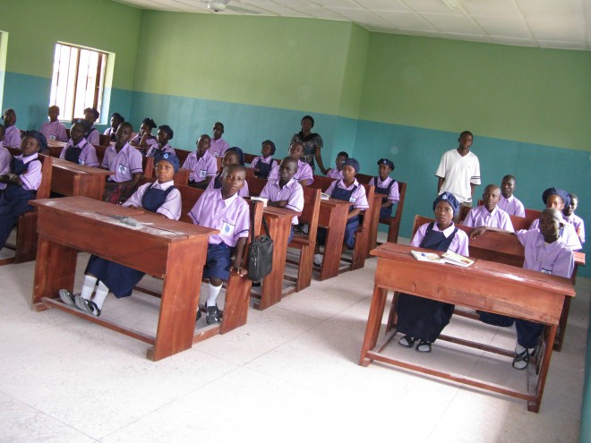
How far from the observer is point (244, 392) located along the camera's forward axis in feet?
11.0

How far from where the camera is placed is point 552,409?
3688 millimetres

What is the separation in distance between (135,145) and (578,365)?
21.6ft

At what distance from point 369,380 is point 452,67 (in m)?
6.36

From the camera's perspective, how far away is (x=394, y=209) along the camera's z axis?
850 cm

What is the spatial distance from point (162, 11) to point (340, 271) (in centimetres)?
666

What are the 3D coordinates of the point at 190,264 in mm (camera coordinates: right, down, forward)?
(-629, 257, 3619)

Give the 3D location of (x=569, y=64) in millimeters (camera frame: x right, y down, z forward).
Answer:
(3724, -2126, 8211)

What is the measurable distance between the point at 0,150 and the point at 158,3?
5.52 m

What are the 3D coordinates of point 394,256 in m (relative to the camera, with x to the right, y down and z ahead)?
(0.62, 0.22, 3.79)

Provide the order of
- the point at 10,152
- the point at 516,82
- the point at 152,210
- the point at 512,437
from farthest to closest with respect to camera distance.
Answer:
1. the point at 516,82
2. the point at 10,152
3. the point at 152,210
4. the point at 512,437

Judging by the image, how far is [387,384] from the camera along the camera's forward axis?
3.73 m

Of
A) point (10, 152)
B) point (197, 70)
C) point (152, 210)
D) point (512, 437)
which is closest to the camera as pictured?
point (512, 437)

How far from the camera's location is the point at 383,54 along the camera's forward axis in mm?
9359

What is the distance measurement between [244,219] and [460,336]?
205 cm

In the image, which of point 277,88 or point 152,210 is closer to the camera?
point 152,210

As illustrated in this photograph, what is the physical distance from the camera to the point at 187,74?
10.5 meters

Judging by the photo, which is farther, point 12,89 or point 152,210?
point 12,89

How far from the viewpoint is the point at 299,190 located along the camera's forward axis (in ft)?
17.7

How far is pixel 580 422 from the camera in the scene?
11.5 feet

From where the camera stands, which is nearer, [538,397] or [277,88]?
[538,397]

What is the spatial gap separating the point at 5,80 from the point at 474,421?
825cm

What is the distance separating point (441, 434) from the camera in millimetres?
3186
